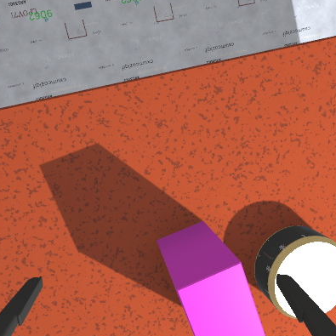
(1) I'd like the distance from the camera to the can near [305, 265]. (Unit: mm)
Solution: 287
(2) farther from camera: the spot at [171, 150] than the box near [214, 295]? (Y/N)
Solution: Y
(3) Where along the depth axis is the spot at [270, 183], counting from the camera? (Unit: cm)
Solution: 30.4
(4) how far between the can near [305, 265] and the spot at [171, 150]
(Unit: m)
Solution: 0.164
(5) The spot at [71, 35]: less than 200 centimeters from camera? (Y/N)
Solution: Y
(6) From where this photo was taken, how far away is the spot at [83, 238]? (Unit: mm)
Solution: 275
